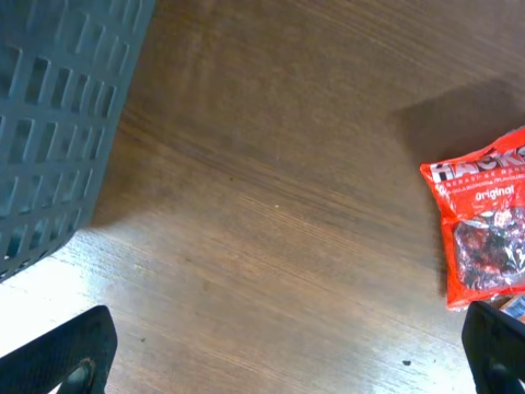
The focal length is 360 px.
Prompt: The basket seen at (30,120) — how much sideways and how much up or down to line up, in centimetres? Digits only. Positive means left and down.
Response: 15.8, -2.0

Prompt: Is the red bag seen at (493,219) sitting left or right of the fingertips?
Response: right

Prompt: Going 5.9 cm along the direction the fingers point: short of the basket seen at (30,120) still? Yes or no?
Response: yes

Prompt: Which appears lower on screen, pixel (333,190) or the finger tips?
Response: the finger tips

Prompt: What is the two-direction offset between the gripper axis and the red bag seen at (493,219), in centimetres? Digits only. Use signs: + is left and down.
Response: -17.4, 7.8

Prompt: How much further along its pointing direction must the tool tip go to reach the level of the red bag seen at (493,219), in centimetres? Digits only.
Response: 19.5

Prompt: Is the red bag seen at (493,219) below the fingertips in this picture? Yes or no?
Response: no

